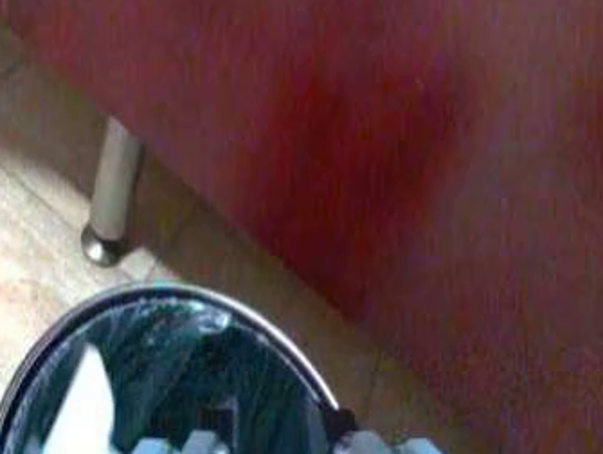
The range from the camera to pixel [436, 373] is 53 cm.
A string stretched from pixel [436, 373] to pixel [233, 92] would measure 26 cm.
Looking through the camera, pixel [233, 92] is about 49 cm away.
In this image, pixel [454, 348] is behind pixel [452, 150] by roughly 7 cm.
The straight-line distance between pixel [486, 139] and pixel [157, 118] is 28 cm.
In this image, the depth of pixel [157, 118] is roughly 52 cm.
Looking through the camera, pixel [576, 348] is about 48 cm away.
